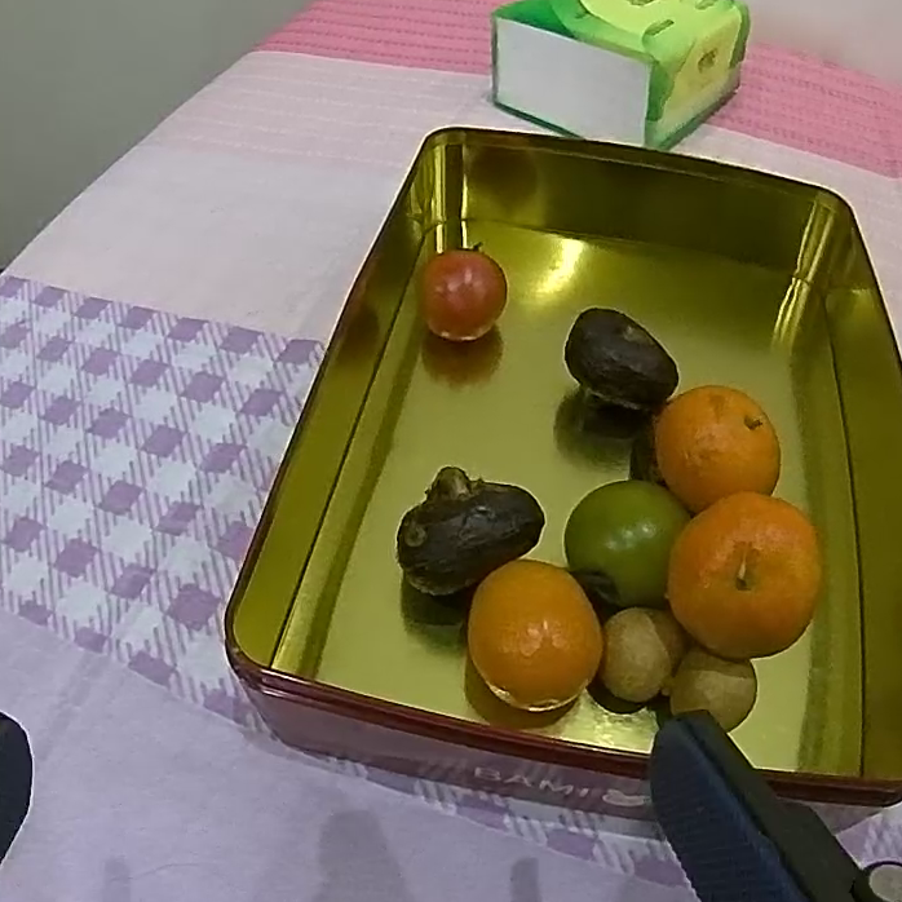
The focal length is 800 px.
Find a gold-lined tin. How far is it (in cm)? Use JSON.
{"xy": [896, 445], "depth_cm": 19.7}
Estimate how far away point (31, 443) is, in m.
0.286
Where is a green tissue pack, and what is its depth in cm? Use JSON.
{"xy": [618, 57], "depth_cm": 31.8}
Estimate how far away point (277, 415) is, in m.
0.276
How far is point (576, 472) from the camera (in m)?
0.249
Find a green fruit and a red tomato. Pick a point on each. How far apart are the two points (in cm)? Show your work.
Green fruit: at (624, 531), depth ~ 20.2 cm
Red tomato: at (463, 292), depth ~ 26.9 cm
Offset in the image plane ~ 8.7 cm
Depth offset = 26.9 - 20.2 = 6.7 cm
Distance = sqrt(offset in the image plane**2 + depth offset**2) = sqrt(8.7**2 + 6.7**2) = 11.0 cm
